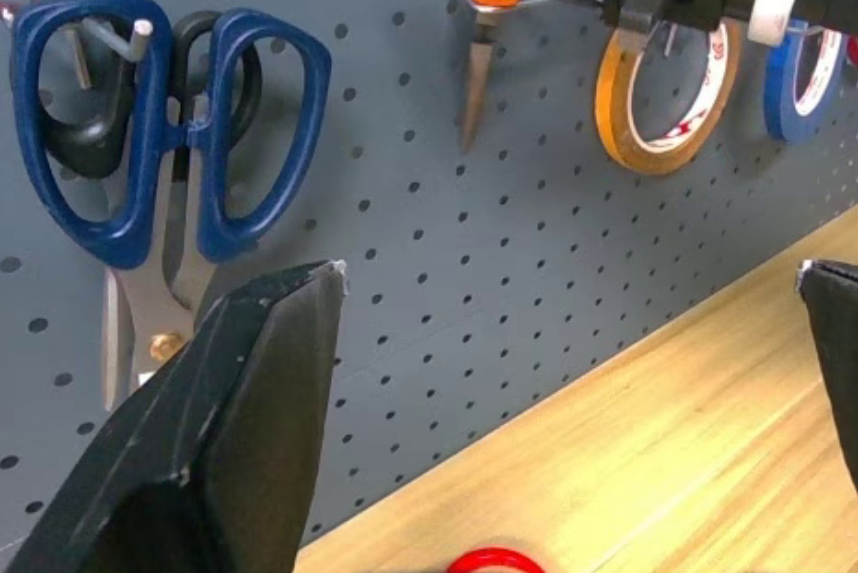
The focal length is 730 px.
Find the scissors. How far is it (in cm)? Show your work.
Pixel: (166, 199)
Edges: (50, 213), (321, 123)
Size in pixels = √((321 - 50)² + (213 - 123)²) = 286 px
True size ≈ 7.5 cm
Depth = focal length × true size / size in pixels = 730 × 7.5 / 286 = 19.1 cm
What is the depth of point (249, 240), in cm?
22.3
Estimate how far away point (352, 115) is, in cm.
27.2
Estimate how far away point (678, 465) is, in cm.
39.4
